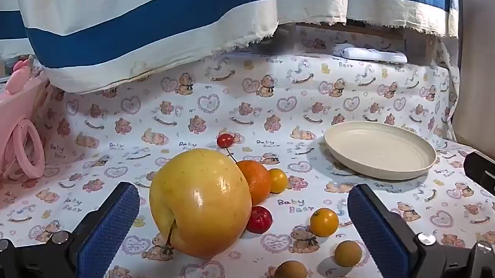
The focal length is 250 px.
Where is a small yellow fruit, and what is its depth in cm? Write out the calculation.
Position in the image: (277, 179)
Opposite edges: (277, 168), (280, 193)
Size in pixels = √((280 - 277)² + (193 - 168)²) = 25 px
True size ≈ 3.0 cm
Depth = focal length · true size / size in pixels = 250 · 3.0 / 25 = 30.0 cm
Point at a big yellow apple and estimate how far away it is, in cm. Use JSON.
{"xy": [200, 202], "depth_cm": 15.9}
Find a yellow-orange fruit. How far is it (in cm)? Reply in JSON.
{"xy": [323, 221], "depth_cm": 20.1}
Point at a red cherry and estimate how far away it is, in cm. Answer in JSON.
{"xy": [225, 141], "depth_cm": 39.6}
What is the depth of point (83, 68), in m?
0.305
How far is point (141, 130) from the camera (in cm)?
40.7
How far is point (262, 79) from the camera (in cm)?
39.9
